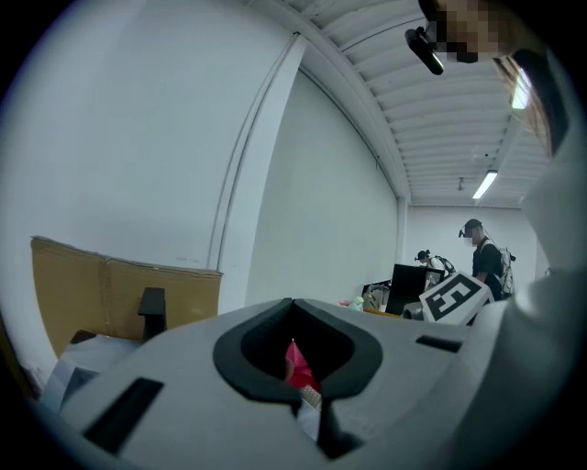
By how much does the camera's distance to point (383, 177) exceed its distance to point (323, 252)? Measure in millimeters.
~1159 millimeters
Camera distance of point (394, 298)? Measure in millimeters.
~1319 millimeters
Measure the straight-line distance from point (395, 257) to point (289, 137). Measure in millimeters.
~3512 millimeters
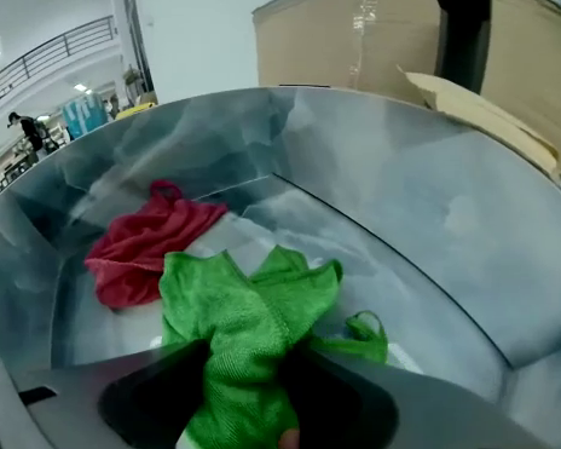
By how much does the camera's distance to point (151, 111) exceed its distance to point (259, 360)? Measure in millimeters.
~84 millimeters
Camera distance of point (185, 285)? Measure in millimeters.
~109 millimeters
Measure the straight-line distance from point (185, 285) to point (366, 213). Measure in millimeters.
~187 millimeters
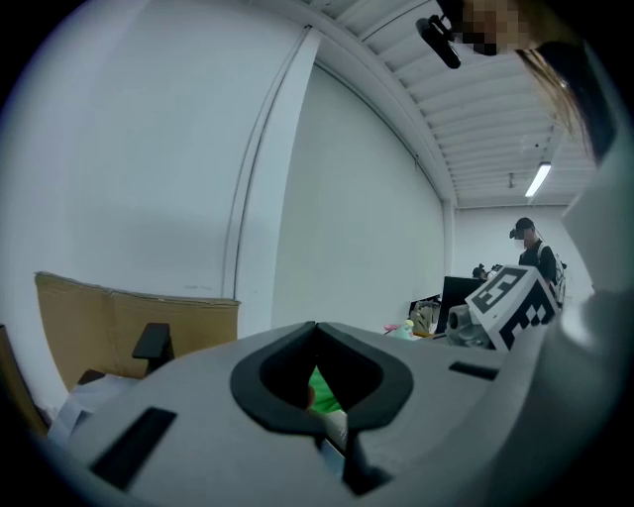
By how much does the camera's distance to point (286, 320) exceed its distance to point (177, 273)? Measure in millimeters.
~356 millimeters
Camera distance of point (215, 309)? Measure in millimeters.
~284 millimeters
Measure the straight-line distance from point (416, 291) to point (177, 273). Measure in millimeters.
~2133 millimeters
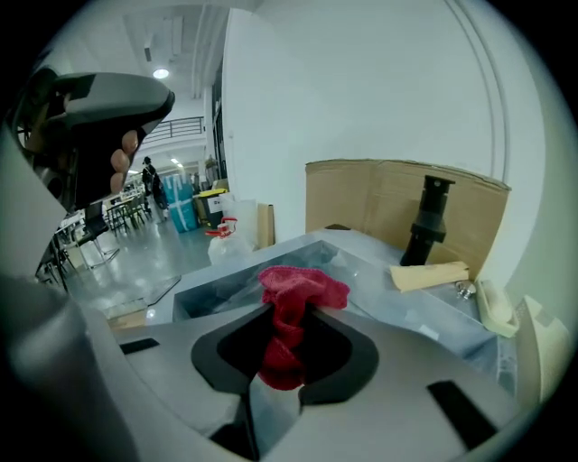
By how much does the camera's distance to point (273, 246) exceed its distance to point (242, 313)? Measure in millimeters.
~242 millimeters
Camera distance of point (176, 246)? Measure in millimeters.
~1527 millimeters
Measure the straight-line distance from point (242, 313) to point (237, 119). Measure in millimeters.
~1699 millimeters
